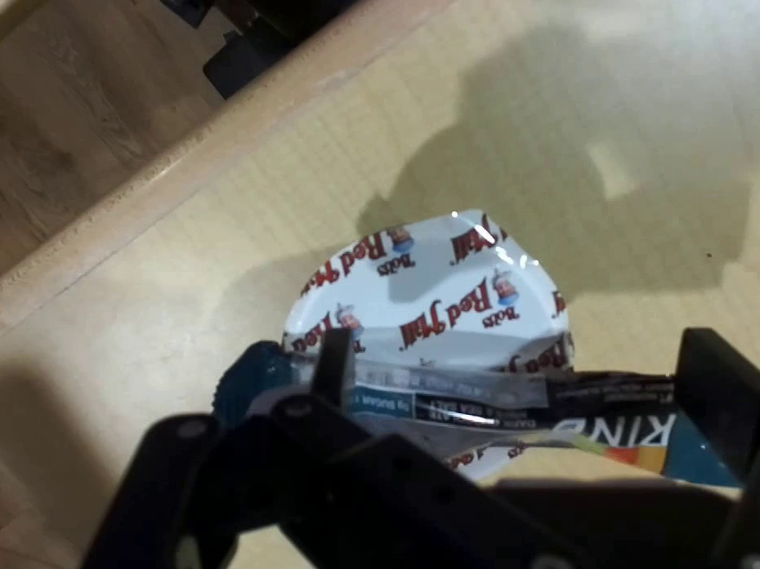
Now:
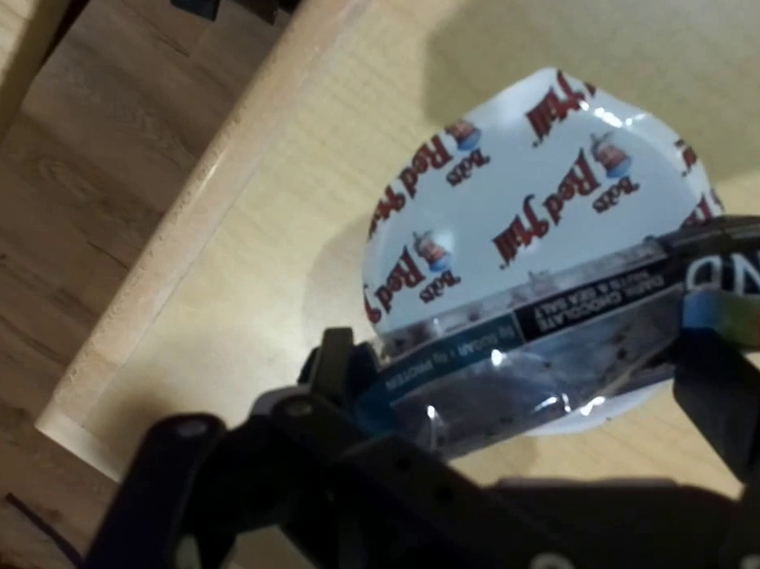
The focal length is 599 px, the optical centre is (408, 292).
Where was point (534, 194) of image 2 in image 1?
[441, 300]
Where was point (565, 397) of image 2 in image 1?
hidden
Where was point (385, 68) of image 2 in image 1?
[344, 139]
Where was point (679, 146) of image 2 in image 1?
[555, 295]
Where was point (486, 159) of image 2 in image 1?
[412, 263]
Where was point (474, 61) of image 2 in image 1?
[420, 157]
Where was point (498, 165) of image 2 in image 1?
[419, 270]
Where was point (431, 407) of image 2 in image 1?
hidden
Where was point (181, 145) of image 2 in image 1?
[100, 88]
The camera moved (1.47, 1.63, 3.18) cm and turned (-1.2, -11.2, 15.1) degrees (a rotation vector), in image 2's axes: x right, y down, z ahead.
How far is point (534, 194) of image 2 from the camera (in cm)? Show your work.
Match in image 1: (441, 300)
Lens distortion: small
With the camera's turn undone = (441, 300) rotated by (1.2, 11.2, -15.1) degrees = (559, 263)
Parallax in y = 263 - 194 = 69 px
Pixels from centre = 263 - 292 = -29 px
Depth = (focal length * move down - pixels from centre * move ahead) / parallax = (599 * 1.63 - (-29) * 3.18) / 69 = (976.37 - (-92.22)) / 69 = 1068.59 / 69 = 15.5 cm
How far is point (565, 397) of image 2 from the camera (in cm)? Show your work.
Match in image 1: hidden, so can't triangulate
Depth ~ 14.6 cm
